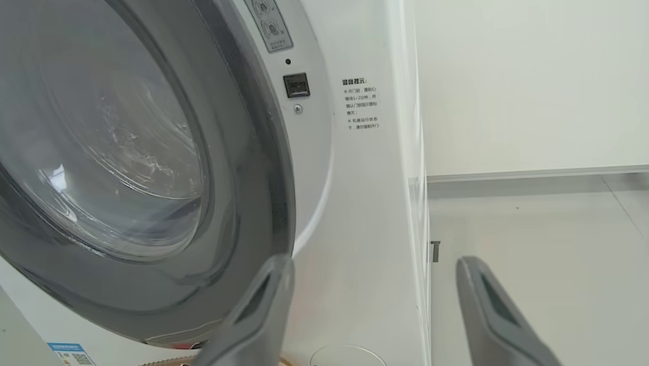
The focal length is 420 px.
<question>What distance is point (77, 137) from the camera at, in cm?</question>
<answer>That's 50.8 centimeters.</answer>
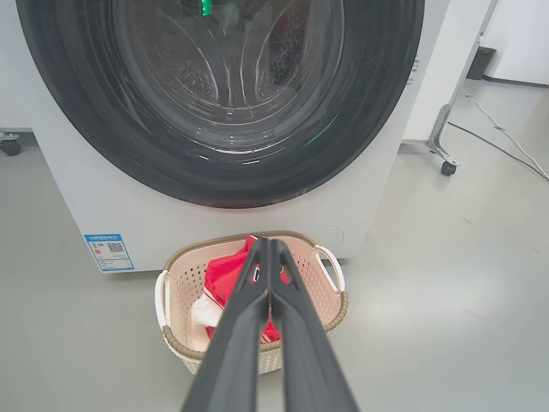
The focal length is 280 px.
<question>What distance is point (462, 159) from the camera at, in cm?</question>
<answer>That's 119.0 centimeters.</answer>
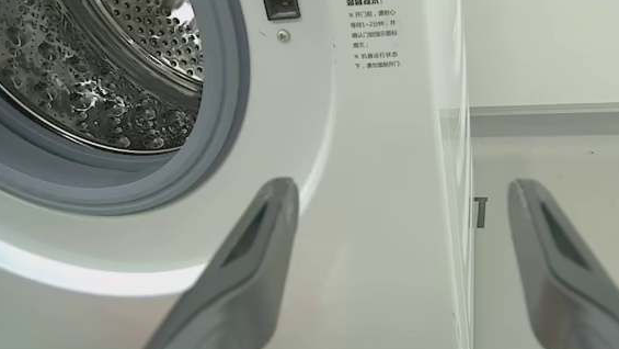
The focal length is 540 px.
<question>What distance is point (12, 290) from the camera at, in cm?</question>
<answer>That's 53.8 centimeters.</answer>
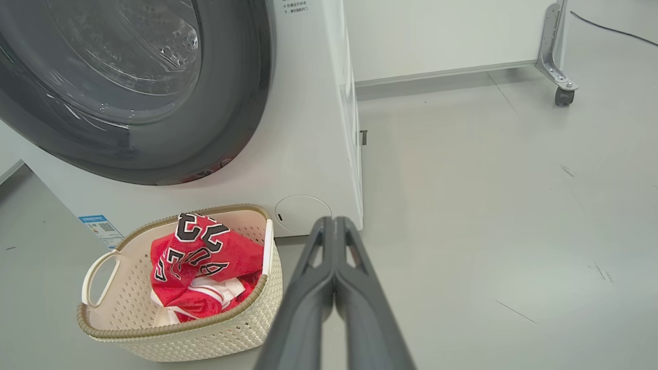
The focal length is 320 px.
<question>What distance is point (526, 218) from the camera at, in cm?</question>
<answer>That's 59.2 centimeters.</answer>
